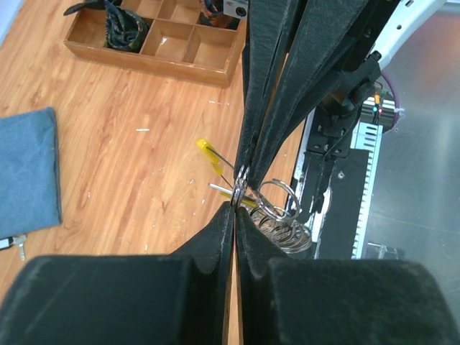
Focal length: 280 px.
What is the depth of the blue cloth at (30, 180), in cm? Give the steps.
Physical size ≈ 23.2 cm
Edge pixels: (30, 112), (30, 231)
Size in the image = 231 - 112 = 119 px
Depth = focal length × physical size / size in the image = 280 × 23.2 / 119 = 54.6 cm
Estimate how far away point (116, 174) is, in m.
0.525
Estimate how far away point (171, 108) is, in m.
0.546
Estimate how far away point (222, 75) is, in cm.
50.8
